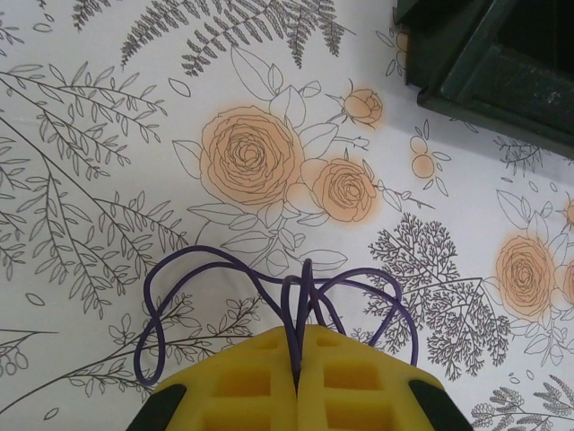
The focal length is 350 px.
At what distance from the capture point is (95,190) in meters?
0.114

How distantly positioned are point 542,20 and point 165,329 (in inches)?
10.00

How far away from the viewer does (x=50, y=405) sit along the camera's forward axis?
102 millimetres

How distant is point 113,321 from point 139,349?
1.2 centimetres

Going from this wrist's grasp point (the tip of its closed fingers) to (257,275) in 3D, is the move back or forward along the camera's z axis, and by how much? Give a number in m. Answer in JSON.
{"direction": "forward", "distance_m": 0.035}

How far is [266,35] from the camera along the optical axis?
0.469 feet

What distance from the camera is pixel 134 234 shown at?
0.382 feet

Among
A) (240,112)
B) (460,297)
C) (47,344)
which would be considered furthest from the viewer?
(460,297)

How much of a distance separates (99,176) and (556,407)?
22.5cm

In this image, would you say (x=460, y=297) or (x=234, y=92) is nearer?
(x=234, y=92)

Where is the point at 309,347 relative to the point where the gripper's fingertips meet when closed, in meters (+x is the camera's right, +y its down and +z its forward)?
(0.003, -0.005, -0.015)

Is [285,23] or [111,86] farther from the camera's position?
[285,23]

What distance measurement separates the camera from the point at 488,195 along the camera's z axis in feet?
0.562

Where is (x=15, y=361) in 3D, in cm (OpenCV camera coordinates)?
(-8.0, 4.2, 10.1)

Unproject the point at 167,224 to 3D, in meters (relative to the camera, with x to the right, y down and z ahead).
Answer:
(-0.042, 0.003, 0.120)

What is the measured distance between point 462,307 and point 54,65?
0.186m

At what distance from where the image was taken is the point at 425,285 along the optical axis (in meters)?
0.152

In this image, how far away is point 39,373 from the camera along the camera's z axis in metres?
0.103

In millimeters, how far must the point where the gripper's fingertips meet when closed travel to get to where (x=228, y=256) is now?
45

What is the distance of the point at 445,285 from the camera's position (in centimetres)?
15.6

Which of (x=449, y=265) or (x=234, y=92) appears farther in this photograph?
(x=449, y=265)

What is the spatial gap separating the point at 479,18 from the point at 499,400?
6.22 inches

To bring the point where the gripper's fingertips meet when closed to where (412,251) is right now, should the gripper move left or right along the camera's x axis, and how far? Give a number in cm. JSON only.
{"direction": "right", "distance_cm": 5.1}

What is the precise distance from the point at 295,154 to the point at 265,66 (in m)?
0.038

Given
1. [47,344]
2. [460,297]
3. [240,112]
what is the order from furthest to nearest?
[460,297]
[240,112]
[47,344]

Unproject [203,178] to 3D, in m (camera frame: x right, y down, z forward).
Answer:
(-0.031, -0.014, 0.126)

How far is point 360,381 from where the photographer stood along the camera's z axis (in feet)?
0.239
